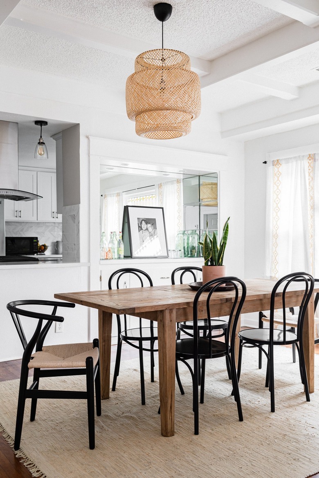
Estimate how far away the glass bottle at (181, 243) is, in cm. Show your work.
Opposite edges: (182, 230), (182, 257)
Real span ~ 34.8 cm
Apparent span = 257 - 230 = 27 px
Focal length ~ 430 px
Depth = focal length * real span / apparent span = 430 * 34.8 / 27 = 554.2 cm
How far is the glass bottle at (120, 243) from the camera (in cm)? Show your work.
Opposite edges: (120, 232), (120, 258)
Real span ~ 31.5 cm
Apparent span = 258 - 232 = 26 px
Depth = focal length * real span / apparent span = 430 * 31.5 / 26 = 521.0 cm
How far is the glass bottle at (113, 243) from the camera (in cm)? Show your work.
Opposite edges: (113, 231), (113, 258)
Real span ~ 32.3 cm
Apparent span = 258 - 231 = 27 px
Depth = focal length * real span / apparent span = 430 * 32.3 / 27 = 514.4 cm
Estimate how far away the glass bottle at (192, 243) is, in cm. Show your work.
Opposite edges: (192, 229), (193, 257)
Real span ~ 35.2 cm
Apparent span = sqrt((193 - 192)**2 + (257 - 229)**2) = 28 px
Depth = focal length * real span / apparent span = 430 * 35.2 / 28 = 540.6 cm
